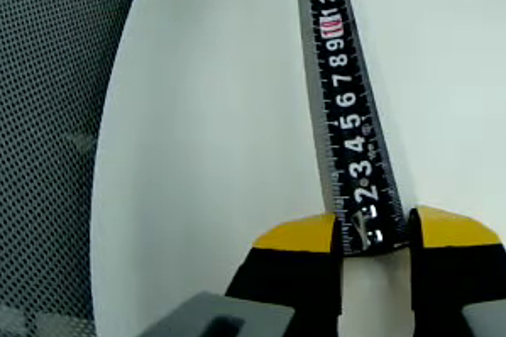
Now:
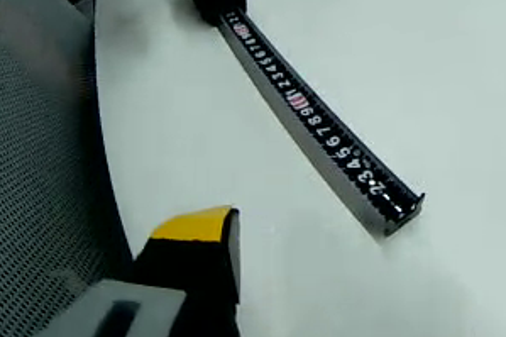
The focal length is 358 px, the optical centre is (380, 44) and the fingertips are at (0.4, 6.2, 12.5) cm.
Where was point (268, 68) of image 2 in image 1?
out of view
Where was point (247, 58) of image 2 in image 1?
out of view
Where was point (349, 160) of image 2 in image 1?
[352, 135]
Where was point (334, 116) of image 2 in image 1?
[363, 63]
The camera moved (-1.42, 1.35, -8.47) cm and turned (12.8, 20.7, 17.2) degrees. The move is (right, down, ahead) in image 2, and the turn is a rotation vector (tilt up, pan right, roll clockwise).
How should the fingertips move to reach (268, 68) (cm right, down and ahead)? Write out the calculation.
Match in image 1: out of view, so can't triangulate
Depth by eye ~ 24.7 cm
Right of the camera ~ -8.0 cm
Down from the camera ~ 1.7 cm
From the fingertips = (right, down, depth) - fingertips = (-8.0, 1.7, 24.7) - (0.4, 6.2, 12.5) = (-8.4, -4.5, 12.2) cm
Would closing now pinch that exact spot? no
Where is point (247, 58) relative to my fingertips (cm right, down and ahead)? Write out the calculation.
Match in image 1: out of view, so can't triangulate
Depth by eye ~ 25.9 cm
Right of the camera ~ -10.1 cm
Down from the camera ~ 1.1 cm
From the fingertips = (right, down, depth) - fingertips = (-10.1, 1.1, 25.9) - (0.4, 6.2, 12.5) = (-10.5, -5.1, 13.4) cm
Would closing now pinch that exact spot? no
